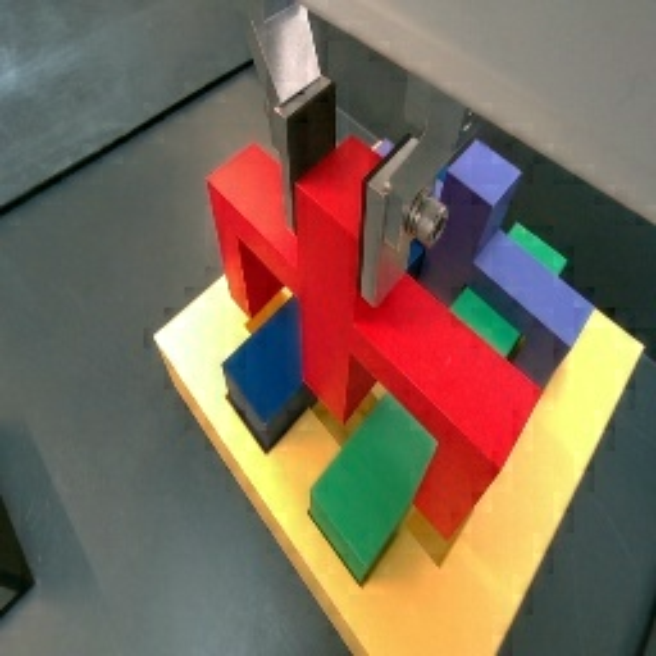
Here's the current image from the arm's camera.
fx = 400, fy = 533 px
Query: Depth ordering question: the spot at pixel [485, 190] in front of the spot at pixel [311, 134] relative to the camera?
Result: No
Query: Could you estimate how much farther the spot at pixel [90, 334] is from the camera than the spot at pixel [493, 593]? Measure in mm. Use a full sentence.
Result: The camera's distance to the spot at pixel [90, 334] is greater than its distance to the spot at pixel [493, 593] by 126mm.
Query: Depth reading at the spot at pixel [96, 280]? Measure in mm. Use a full sentence.
Result: By my estimate, the spot at pixel [96, 280] is 347mm from the camera.
Query: i need the depth for the spot at pixel [90, 459]
Measure in mm. Use a full sentence.
Result: From the lens, the spot at pixel [90, 459] is about 277mm away.
Query: The spot at pixel [334, 267] is how far from the camera? Measure in mm. Use a full sentence.
Result: Looking through the camera, the spot at pixel [334, 267] is about 139mm away.
